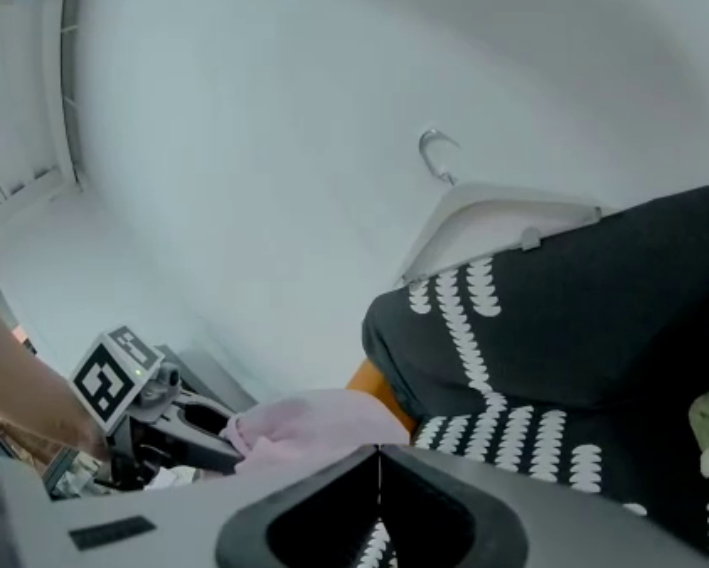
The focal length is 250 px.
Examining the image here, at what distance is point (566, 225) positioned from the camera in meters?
0.287

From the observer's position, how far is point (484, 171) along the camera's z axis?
334mm

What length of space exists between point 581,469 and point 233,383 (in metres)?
2.165

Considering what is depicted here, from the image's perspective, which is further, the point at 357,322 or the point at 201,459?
the point at 357,322

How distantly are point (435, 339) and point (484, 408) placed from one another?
0.602 feet

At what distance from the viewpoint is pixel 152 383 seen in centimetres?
21.2

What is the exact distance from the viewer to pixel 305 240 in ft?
2.110

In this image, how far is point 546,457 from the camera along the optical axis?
0.897ft

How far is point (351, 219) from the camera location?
0.534m

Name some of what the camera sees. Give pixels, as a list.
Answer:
- cloth [310,423]

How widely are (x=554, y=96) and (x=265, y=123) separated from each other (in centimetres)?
54.0

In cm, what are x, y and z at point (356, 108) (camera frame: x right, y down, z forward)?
(-0.3, -30.0, 39.7)

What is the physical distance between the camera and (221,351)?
1.785 metres

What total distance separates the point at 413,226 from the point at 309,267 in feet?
1.105

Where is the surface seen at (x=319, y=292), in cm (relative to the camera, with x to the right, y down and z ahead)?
(-10.2, 2.3, 72.7)

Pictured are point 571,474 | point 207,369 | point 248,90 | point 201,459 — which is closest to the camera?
point 201,459

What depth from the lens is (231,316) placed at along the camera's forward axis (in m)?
1.239
